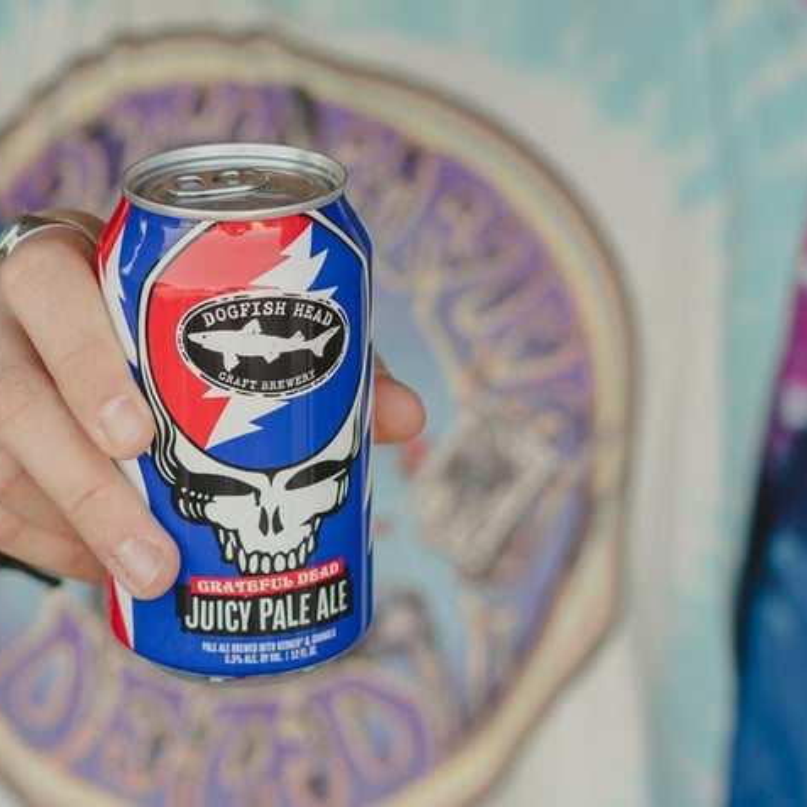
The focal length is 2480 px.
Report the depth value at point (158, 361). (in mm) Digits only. 575
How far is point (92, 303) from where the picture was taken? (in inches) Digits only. 22.9
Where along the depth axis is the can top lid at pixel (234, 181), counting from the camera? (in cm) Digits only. 60.0
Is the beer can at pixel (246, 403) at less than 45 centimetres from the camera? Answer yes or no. No
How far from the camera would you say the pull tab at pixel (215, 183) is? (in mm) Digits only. 600
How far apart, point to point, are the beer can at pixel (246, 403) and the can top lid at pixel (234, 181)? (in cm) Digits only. 6.0
